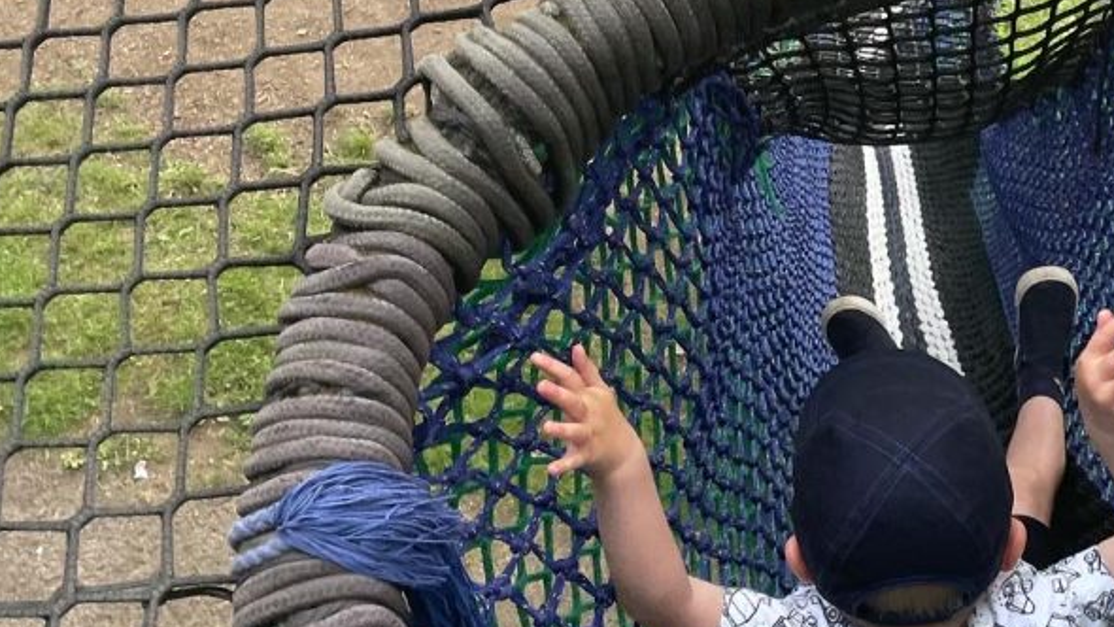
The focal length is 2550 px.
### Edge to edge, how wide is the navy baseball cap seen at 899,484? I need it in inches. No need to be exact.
6

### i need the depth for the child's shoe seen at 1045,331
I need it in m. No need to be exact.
2.49

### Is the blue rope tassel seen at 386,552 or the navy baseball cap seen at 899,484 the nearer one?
blue rope tassel

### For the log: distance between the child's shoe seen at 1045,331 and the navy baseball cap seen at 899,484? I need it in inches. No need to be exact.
25

